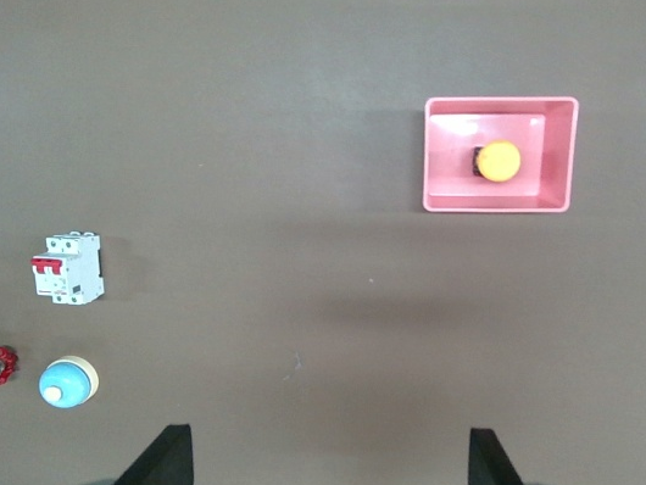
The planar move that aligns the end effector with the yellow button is 14 cm right and 13 cm up.
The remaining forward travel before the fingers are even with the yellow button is 30 cm.
